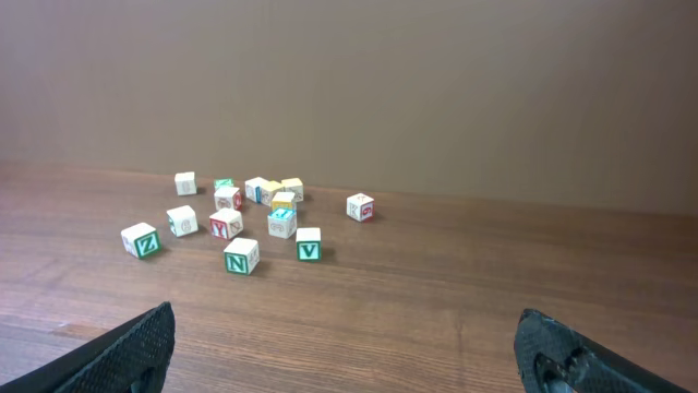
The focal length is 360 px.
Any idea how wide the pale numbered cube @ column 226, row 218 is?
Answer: 1.6 inches
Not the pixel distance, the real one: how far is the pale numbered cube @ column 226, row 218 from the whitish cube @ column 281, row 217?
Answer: 2.9 inches
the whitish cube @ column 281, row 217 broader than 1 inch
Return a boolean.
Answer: true
